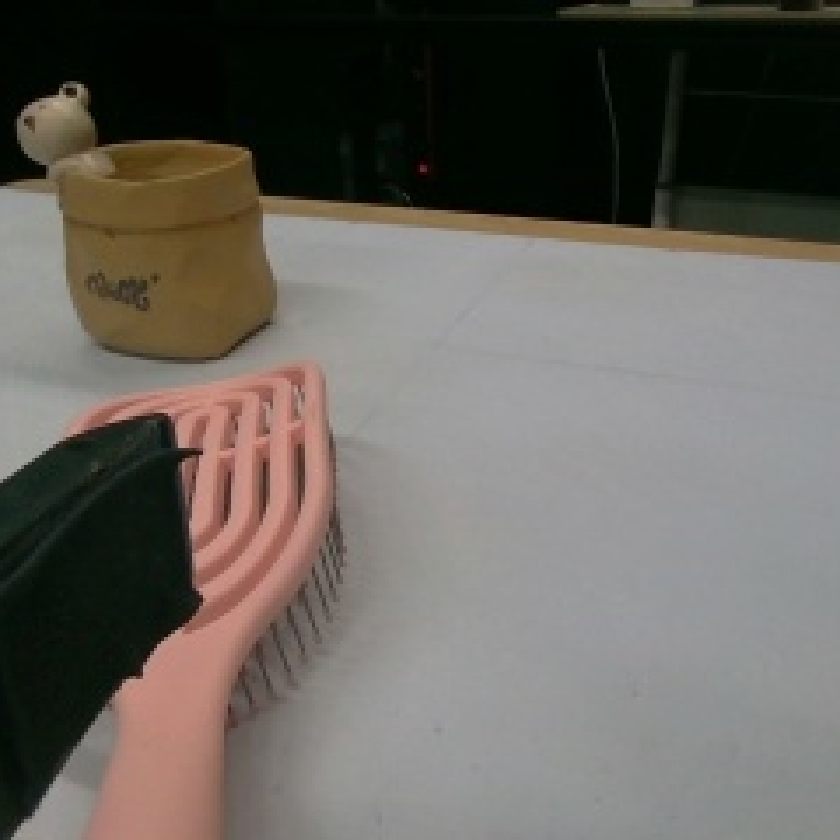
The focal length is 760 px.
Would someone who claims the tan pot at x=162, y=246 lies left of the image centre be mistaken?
No.
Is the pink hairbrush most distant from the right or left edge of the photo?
Right.
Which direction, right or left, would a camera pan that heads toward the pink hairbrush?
Left.
